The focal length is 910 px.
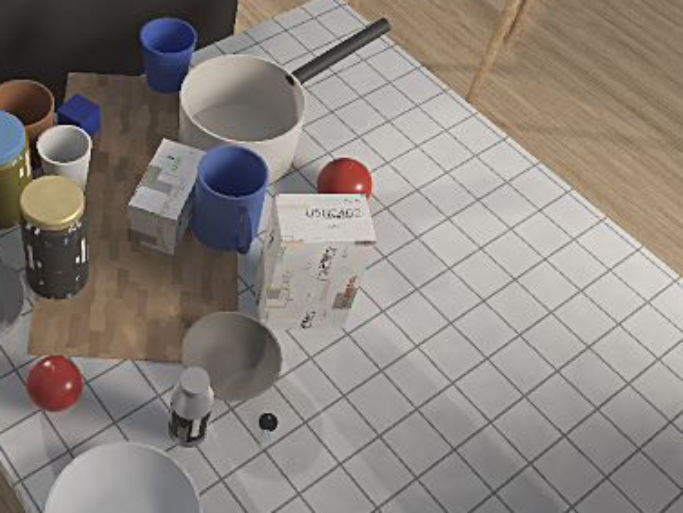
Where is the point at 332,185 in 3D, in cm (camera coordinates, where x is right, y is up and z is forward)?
(-1.2, 9.2, 119.4)

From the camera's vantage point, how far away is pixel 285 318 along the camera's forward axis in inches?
43.00

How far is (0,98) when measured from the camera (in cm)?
113.7

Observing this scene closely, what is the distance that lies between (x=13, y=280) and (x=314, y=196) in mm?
374

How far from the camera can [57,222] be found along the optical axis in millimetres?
951

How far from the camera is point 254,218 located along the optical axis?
1134 millimetres

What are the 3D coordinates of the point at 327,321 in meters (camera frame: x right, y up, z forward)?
(-0.019, -0.078, 1.113)

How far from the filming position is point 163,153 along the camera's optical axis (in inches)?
45.05

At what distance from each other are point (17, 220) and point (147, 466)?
0.369 meters

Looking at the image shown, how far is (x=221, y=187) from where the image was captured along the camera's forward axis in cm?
118.9

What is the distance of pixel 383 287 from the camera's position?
118.3 cm

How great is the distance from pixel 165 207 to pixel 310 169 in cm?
25.9

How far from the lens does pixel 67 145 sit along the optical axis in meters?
1.142
